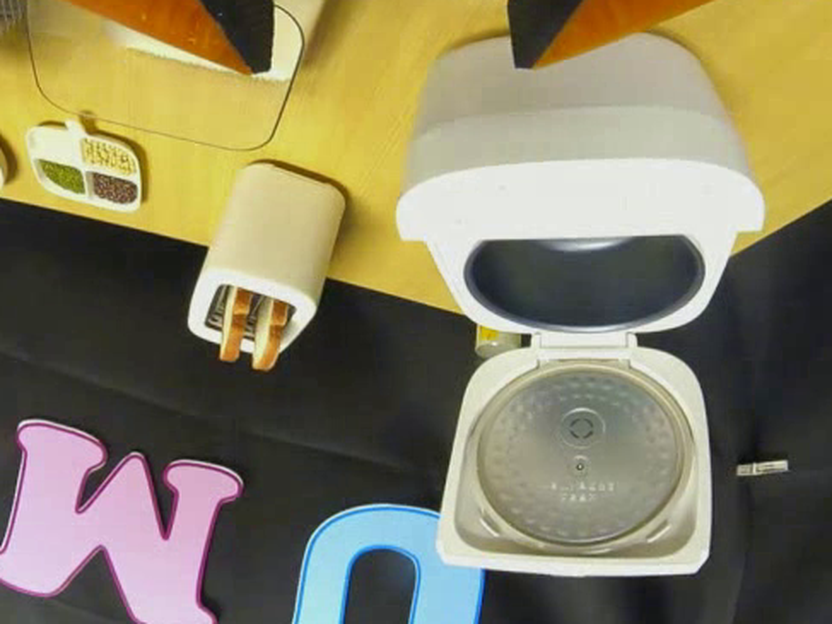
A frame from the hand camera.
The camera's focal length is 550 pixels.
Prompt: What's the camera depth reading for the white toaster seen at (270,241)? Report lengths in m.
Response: approx. 0.506 m

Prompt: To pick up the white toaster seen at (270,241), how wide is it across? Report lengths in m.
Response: approx. 0.115 m

